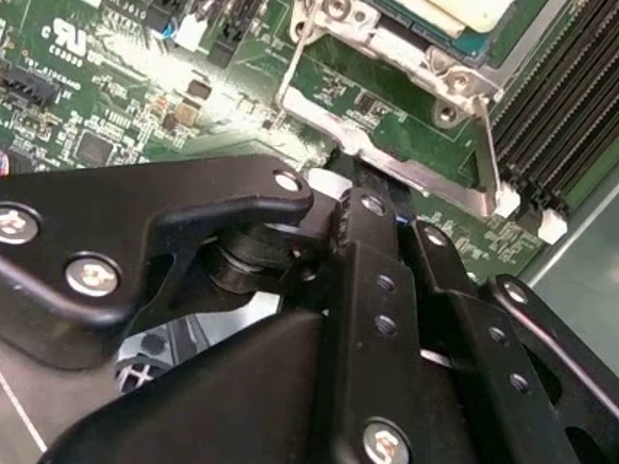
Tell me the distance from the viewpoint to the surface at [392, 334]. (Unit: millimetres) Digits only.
82

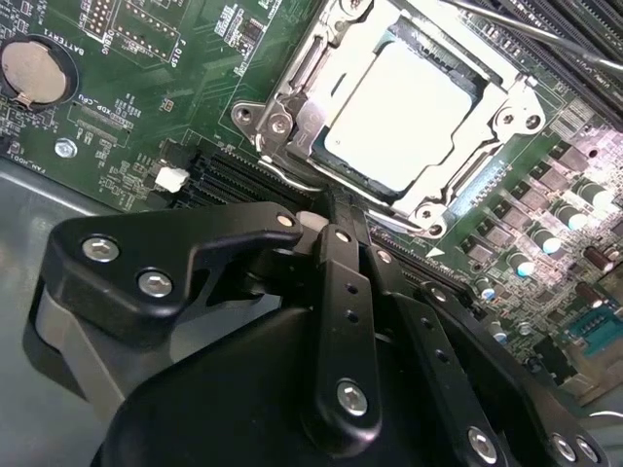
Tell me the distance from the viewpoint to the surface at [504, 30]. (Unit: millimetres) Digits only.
129

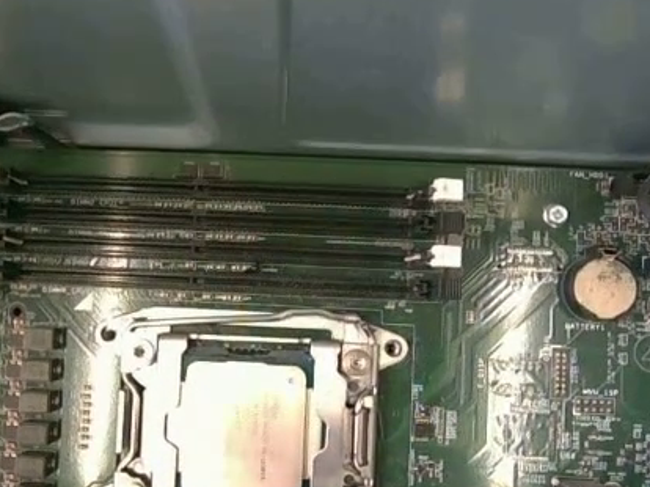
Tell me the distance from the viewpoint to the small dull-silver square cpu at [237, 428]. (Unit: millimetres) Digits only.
191

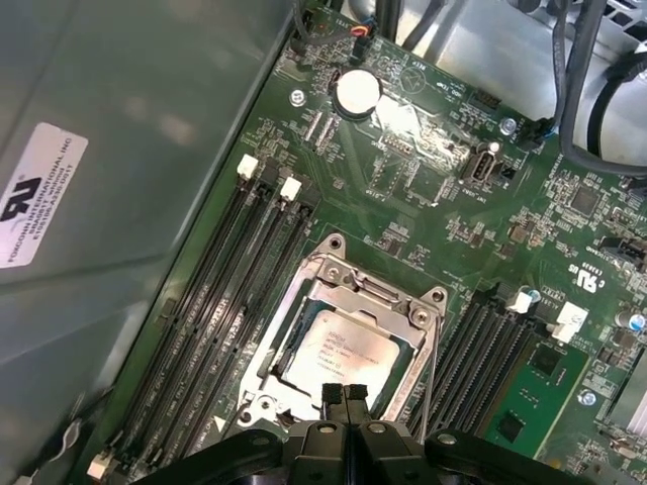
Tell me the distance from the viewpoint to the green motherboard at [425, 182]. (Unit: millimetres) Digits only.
191

